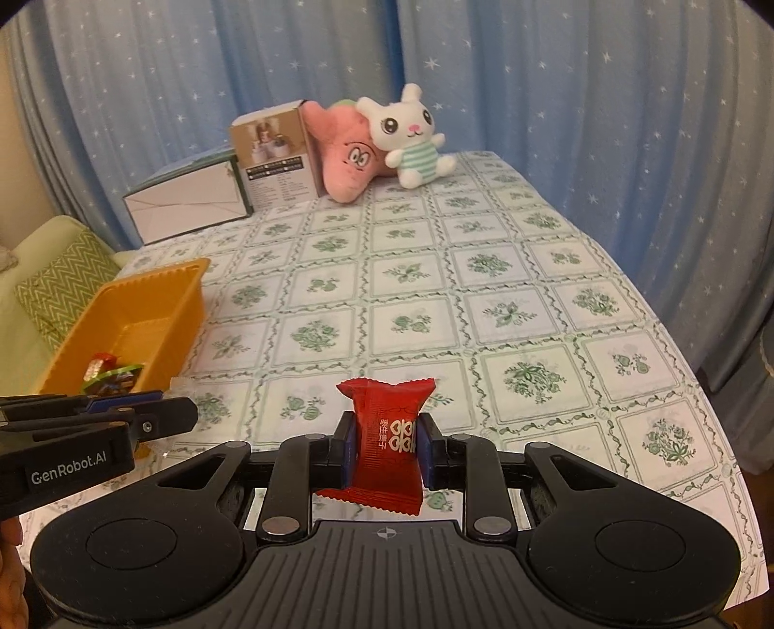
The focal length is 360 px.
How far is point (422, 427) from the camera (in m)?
0.12
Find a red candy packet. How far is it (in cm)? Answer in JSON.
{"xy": [388, 479], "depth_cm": 13.3}
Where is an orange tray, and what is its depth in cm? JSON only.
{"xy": [146, 320], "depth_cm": 44.5}
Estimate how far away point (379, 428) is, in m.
0.14
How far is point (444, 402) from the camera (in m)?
0.29
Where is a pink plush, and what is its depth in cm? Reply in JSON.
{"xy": [350, 156], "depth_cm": 58.9}
